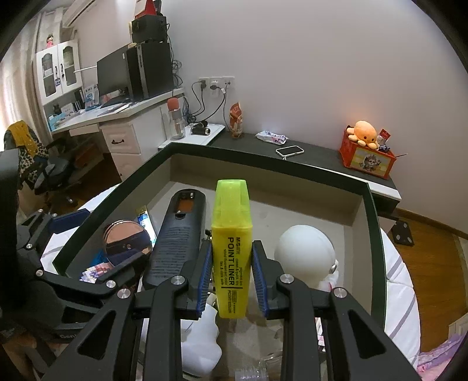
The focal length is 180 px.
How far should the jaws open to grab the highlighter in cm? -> 2.3
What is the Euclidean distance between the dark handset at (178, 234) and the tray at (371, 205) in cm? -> 20.1
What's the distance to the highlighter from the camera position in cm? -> 10.1
